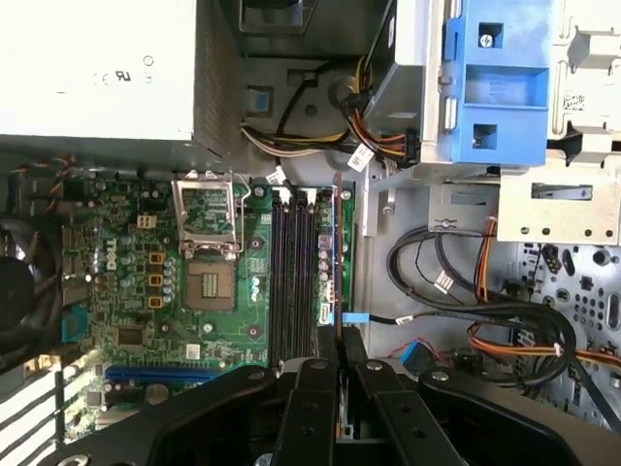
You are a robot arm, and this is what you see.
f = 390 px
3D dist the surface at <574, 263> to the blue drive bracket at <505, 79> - 0.167 m
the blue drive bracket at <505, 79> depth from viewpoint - 0.170 m
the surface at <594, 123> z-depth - 0.177 m
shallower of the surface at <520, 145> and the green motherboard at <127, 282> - The surface at <520, 145>
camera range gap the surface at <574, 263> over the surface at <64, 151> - 0.046 m
